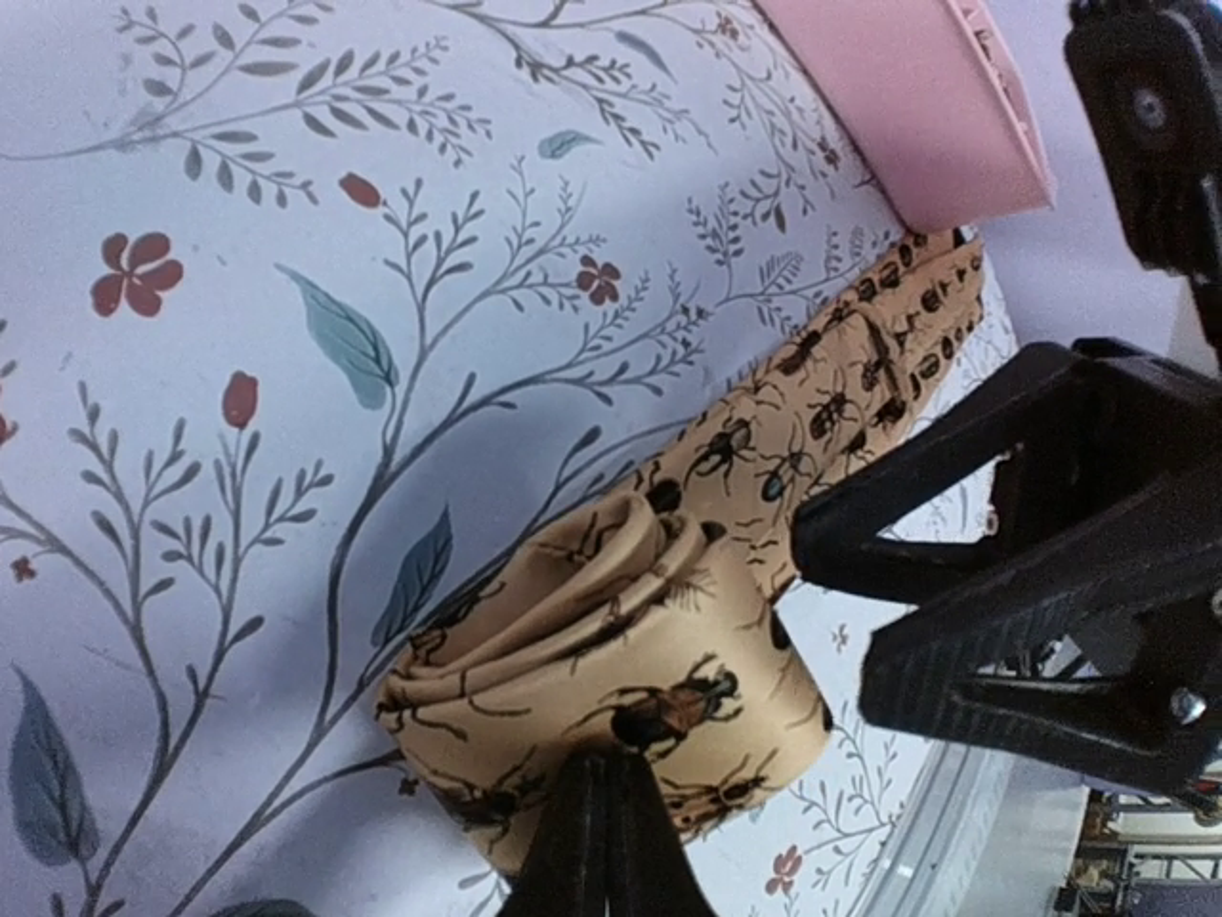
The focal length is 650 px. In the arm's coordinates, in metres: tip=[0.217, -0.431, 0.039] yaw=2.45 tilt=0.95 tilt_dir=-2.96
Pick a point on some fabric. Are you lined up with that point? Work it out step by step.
Fabric: pixel (625, 629)
Where the gripper would land, going straight down: (493, 742)
Offset right in the image ≈ -0.006 m, after correcting for the viewing angle (in raw pixels, the point is right of the landing spot)
Offset up in the image ≈ 0.025 m
Image right, in the arm's axes = (cos(yaw), sin(yaw)) = (cos(2.45), sin(2.45)) = (-0.770, 0.638)
Image up, in the arm's axes = (-sin(yaw), cos(yaw)) = (-0.638, -0.770)
Move = offset right · image right + offset up · image up = -0.006 · (-0.770, 0.638) + 0.025 · (-0.638, -0.770) = (-0.011, -0.023) m
Target = tip + move = (0.217, -0.431) + (-0.011, -0.023) = (0.206, -0.454) m
Length of the move = √((-0.011)² + (-0.023)²) = 0.025 m
Lined up (within 0.02 m)? 0.025 ≥ 0.02, so no
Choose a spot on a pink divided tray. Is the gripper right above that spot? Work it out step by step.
Pink divided tray: pixel (919, 75)
Where the gripper would land, going straight down: (493, 742)
Offset right in the image ≈ 0.171 m
Offset up in the image ≈ 0.250 m
Image right, in the arm's axes = (cos(yaw), sin(yaw)) = (cos(2.45), sin(2.45)) = (-0.770, 0.638)
Image up, in the arm's axes = (-sin(yaw), cos(yaw)) = (-0.638, -0.770)
Move = offset right · image right + offset up · image up = 0.171 · (-0.770, 0.638) + 0.250 · (-0.638, -0.770) = (-0.291, -0.083) m
Target = tip + move = (0.217, -0.431) + (-0.291, -0.083) = (-0.074, -0.514) m
Length of the move = √((-0.291)² + (-0.083)²) = 0.303 m
Lined up (within 0.02 m)? 0.303 ≥ 0.02, so no
